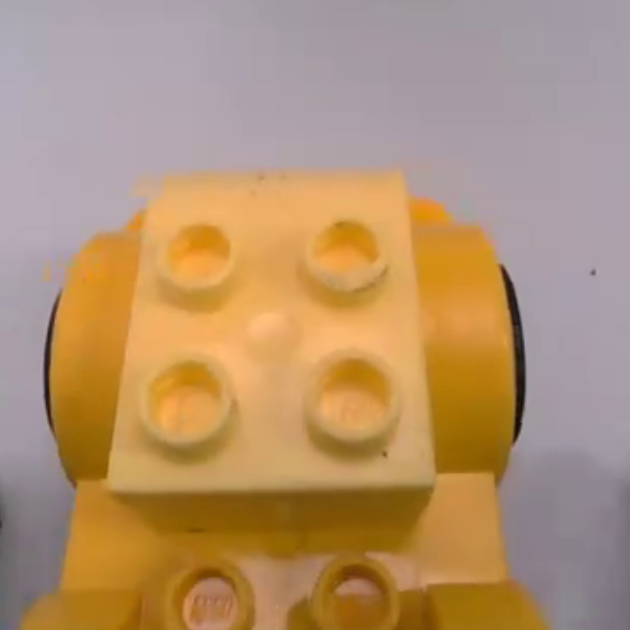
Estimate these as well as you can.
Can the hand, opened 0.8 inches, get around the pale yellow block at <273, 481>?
No
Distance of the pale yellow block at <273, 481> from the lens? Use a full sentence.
The estimated depth of the pale yellow block at <273, 481> from the camera is 3 inches.
